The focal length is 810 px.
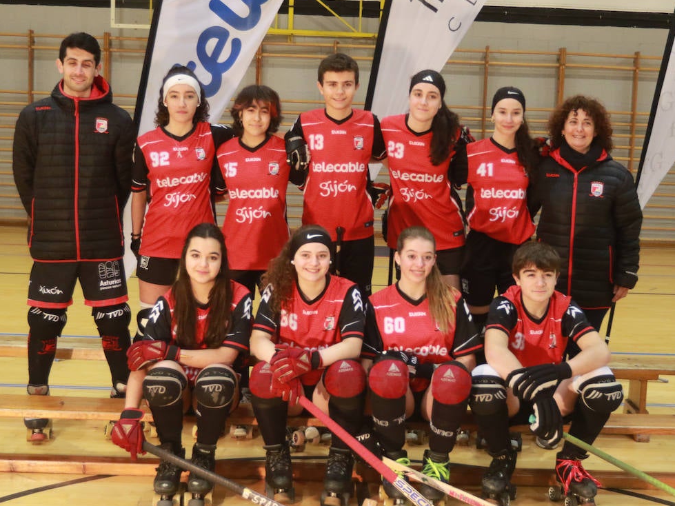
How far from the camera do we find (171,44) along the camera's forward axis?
3857 millimetres

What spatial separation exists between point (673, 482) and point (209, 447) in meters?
1.75

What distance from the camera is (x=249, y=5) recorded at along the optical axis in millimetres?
3928

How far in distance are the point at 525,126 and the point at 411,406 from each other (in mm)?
1359

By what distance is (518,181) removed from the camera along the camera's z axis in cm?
346

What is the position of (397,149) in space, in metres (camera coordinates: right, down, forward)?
(0.26, -0.45, 3.49)

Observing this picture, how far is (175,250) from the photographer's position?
11.4 ft

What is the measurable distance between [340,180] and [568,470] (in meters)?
1.46

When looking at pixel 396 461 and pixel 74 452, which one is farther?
pixel 74 452

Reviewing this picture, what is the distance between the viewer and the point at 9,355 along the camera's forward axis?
3527 mm

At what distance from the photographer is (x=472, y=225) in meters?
3.57

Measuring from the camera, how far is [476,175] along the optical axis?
349 centimetres

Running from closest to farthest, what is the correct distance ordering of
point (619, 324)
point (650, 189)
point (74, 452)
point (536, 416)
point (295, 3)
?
point (536, 416)
point (74, 452)
point (650, 189)
point (619, 324)
point (295, 3)

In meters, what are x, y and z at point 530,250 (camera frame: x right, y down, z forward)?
(0.72, -0.01, 2.99)

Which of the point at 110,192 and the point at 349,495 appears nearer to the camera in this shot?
the point at 349,495

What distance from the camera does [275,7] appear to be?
157 inches

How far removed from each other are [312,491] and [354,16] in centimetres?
784

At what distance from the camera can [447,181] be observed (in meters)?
3.53

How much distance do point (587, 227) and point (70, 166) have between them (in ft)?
7.17

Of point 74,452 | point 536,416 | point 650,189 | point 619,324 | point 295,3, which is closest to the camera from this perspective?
point 536,416

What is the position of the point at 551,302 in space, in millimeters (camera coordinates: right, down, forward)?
(809, 189, 3056)

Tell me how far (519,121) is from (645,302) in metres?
4.05

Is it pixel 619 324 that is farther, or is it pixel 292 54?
pixel 292 54
